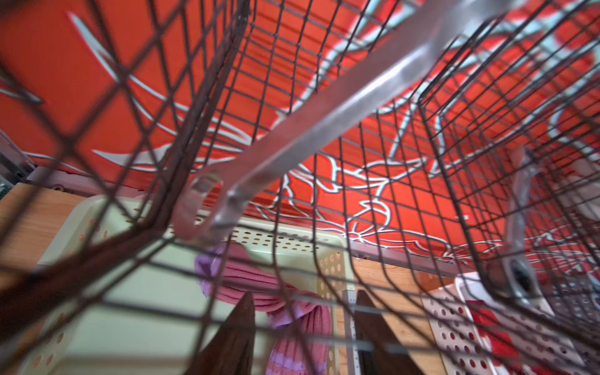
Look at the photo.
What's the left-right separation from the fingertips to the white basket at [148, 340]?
Left: 0.167 m
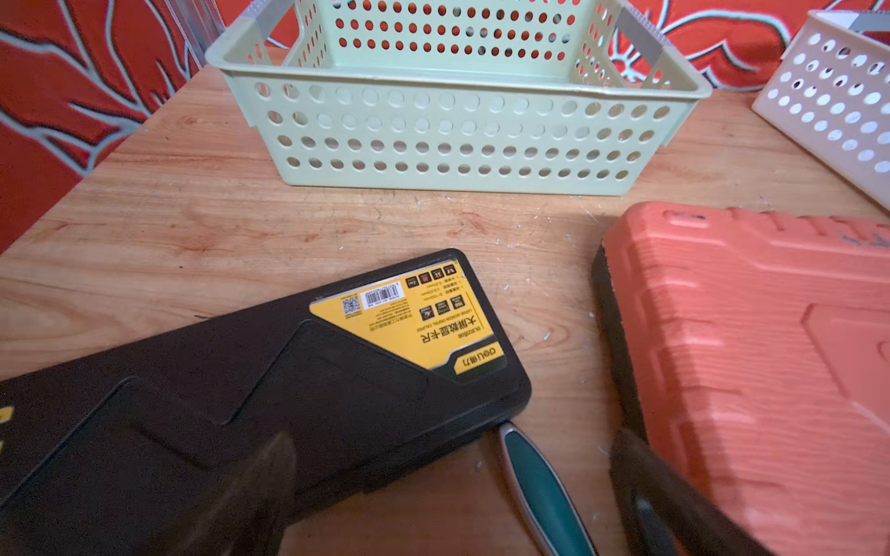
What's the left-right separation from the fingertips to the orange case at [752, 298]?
Right: 0.128 m
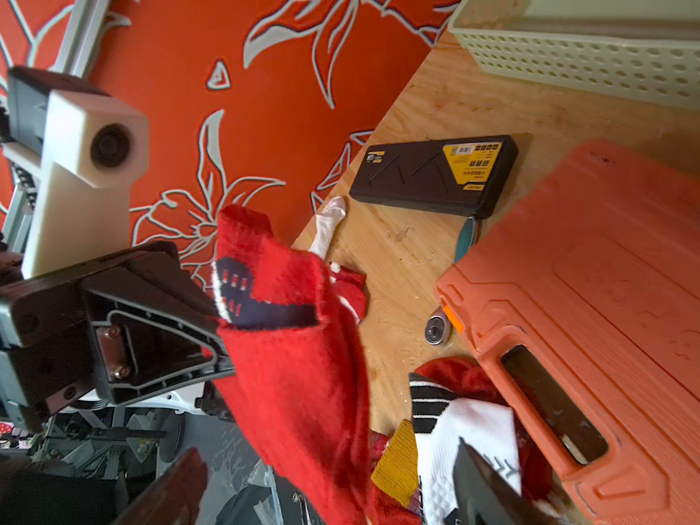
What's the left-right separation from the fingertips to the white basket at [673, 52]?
Right: 0.247 m
